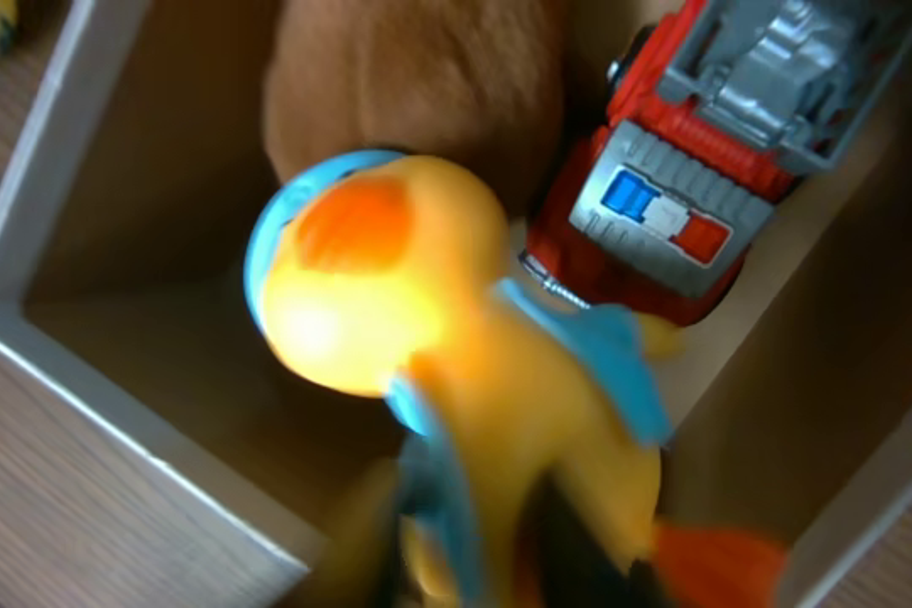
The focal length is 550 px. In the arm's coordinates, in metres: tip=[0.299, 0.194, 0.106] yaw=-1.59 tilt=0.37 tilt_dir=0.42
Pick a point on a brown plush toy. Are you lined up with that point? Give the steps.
Brown plush toy: pixel (423, 76)
Going straight down, the gripper lands at: (463, 502)
Error right in the picture ≈ -0.015 m
Error up in the picture ≈ 0.082 m
Picture right, in the arm's axes = (cos(yaw), sin(yaw)) = (cos(-1.59), sin(-1.59)) = (-0.019, -1.000)
Picture up, in the arm's axes = (-sin(yaw), cos(yaw)) = (1.000, -0.019)
Move = error right * picture right + error up * picture up = -0.015 * (-0.019, -1.000) + 0.082 * (1.000, -0.019) = (0.082, 0.013) m
New position = tip + move = (0.299, 0.194) + (0.082, 0.013) = (0.381, 0.207) m
Distance to move = sqrt(0.082^2 + 0.013^2) = 0.083 m
Lined up (within 0.02 m)? 0.083 >= 0.02, so no
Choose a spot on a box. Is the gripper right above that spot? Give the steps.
Box: pixel (835, 380)
Going straight down, the gripper lands at: (463, 502)
Error right in the picture ≈ 0.079 m
Error up in the picture ≈ 0.015 m
Picture right, in the arm's axes = (cos(yaw), sin(yaw)) = (cos(-1.59), sin(-1.59)) = (-0.019, -1.000)
Picture up, in the arm's axes = (-sin(yaw), cos(yaw)) = (1.000, -0.019)
Move = error right * picture right + error up * picture up = 0.079 * (-0.019, -1.000) + 0.015 * (1.000, -0.019) = (0.013, -0.079) m
New position = tip + move = (0.299, 0.194) + (0.013, -0.079) = (0.312, 0.115) m
Distance to move = sqrt(0.013^2 + (-0.079)^2) = 0.080 m
Lined up (within 0.02 m)? 0.080 >= 0.02, so no
